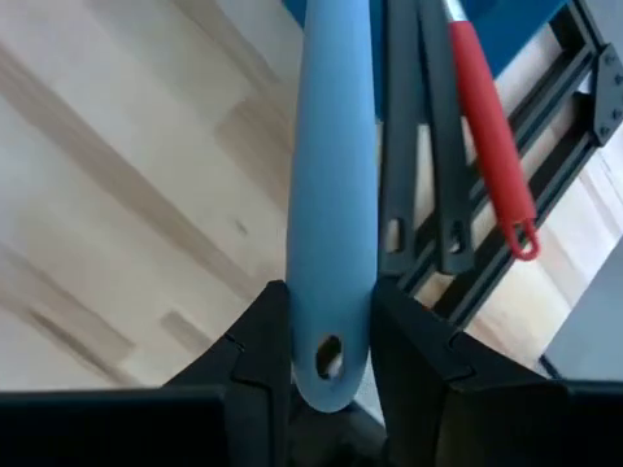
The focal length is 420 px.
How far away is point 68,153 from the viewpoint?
21.5 centimetres

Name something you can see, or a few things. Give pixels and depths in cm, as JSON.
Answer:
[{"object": "glossy red handle", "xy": [488, 136], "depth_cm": 22.3}]

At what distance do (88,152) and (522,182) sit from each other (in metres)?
0.228

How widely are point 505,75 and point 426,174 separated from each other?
110 millimetres

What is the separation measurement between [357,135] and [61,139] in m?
0.182

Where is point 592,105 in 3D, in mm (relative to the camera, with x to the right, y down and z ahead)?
(229, -104, 351)

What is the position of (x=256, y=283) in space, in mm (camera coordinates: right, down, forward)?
(-35, 31, 266)

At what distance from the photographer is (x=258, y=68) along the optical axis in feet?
0.833

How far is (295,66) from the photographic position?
0.263 meters

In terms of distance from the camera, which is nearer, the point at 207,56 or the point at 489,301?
the point at 207,56

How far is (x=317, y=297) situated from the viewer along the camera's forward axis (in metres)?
0.099

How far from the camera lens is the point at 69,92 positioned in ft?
0.699

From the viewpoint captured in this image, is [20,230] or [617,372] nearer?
[20,230]

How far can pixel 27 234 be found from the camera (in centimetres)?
21.1

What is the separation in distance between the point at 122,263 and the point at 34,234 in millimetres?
46

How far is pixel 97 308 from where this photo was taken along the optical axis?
0.228m

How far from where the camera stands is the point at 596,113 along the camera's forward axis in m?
0.349

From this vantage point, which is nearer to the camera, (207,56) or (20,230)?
(20,230)
